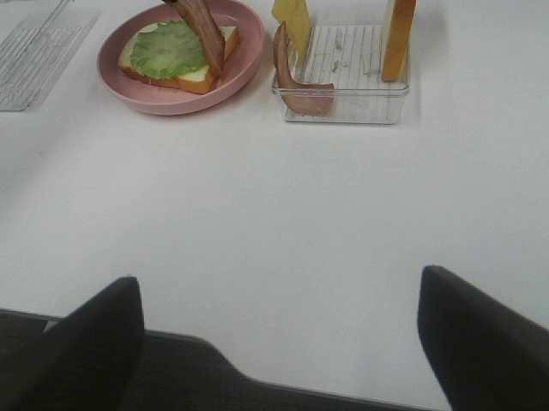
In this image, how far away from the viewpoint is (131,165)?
0.453 metres

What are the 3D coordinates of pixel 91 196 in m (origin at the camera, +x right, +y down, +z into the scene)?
(-0.185, 0.006, 0.435)

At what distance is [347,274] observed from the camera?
0.350 meters

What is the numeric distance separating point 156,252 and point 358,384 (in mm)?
202

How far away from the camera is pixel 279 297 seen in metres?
0.347

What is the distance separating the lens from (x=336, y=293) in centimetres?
34.3

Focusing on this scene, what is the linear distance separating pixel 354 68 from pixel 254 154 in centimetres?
16.3

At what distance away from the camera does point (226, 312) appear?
34.6 centimetres

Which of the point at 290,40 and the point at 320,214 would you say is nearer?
the point at 320,214

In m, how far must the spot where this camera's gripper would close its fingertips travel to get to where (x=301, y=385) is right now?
0.217

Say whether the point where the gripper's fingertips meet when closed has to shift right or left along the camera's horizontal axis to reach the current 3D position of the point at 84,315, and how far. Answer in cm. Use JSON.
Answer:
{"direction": "left", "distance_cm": 4.2}

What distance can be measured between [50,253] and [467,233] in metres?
0.371

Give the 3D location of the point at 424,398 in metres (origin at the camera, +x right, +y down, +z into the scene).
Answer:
(0.101, 0.141, 0.293)

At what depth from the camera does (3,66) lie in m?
0.596

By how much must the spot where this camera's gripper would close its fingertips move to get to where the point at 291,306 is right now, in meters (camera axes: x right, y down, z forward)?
(0.013, 0.061, 0.221)

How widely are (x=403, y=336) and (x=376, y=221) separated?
0.325 ft

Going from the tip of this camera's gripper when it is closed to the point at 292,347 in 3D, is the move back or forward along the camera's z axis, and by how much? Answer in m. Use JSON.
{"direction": "forward", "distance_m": 0.203}

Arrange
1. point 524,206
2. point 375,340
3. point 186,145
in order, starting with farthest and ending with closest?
point 186,145, point 524,206, point 375,340

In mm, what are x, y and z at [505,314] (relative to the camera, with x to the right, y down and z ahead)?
(48, 26, 90)

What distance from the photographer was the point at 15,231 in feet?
1.382

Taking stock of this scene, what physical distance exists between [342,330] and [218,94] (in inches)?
10.94

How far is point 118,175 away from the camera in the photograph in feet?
1.467

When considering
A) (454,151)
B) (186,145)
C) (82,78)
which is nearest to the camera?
(454,151)

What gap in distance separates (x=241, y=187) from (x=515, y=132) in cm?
26.6

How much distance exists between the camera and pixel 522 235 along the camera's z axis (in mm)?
350

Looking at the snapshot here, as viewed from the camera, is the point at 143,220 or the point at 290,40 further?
the point at 290,40
